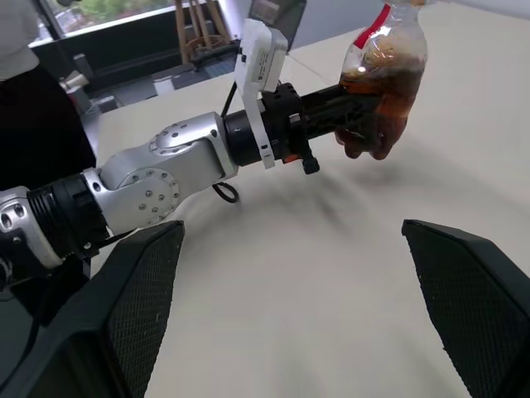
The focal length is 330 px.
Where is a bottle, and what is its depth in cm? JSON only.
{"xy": [385, 61], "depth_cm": 25.7}
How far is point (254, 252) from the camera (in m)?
0.313
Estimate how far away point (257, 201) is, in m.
0.362
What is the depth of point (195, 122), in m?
0.282
